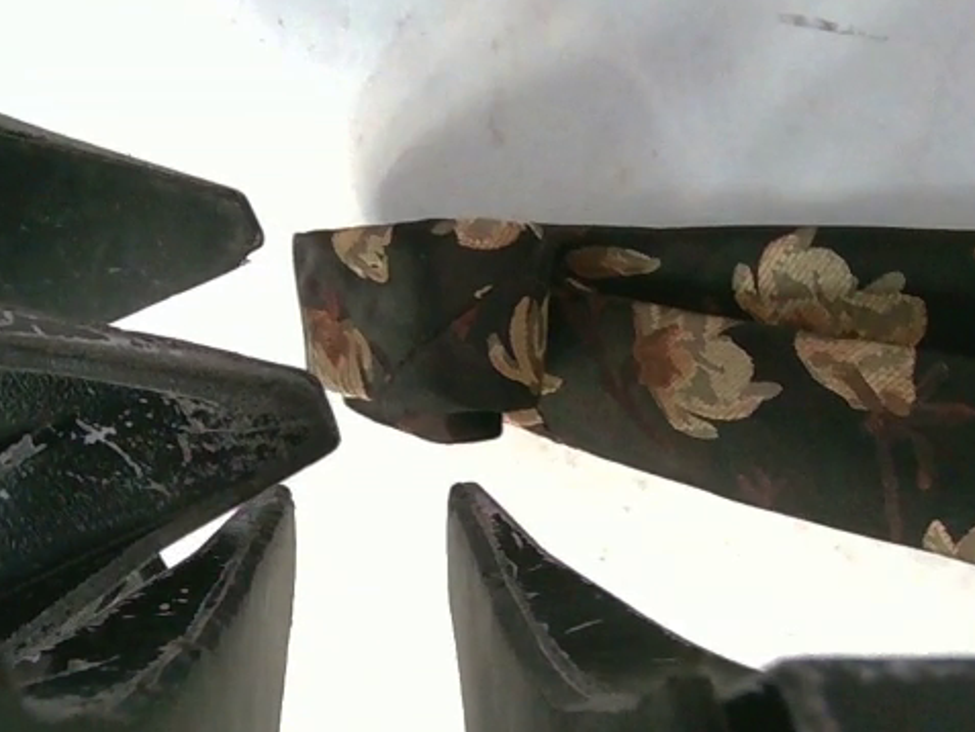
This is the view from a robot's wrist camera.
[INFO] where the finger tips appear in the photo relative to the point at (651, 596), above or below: above
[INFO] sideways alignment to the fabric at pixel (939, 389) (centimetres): 8.8 right
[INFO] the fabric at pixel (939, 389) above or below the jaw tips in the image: above
